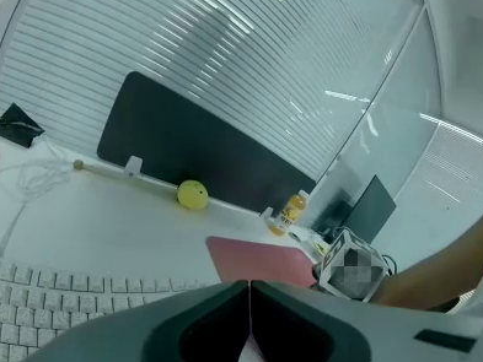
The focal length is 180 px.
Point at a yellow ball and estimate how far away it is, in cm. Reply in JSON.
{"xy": [192, 195], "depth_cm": 47.5}
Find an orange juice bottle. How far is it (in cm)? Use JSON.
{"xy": [290, 212], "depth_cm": 67.0}
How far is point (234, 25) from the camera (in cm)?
38.8
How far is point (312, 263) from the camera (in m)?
0.65
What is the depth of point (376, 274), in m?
0.18
